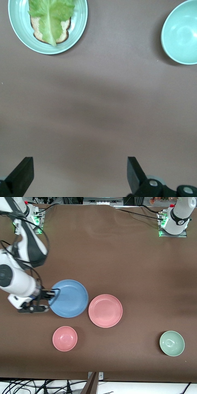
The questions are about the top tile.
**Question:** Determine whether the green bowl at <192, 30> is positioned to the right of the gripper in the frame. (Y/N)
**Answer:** Y

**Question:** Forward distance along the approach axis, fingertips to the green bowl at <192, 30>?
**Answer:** ~233 mm

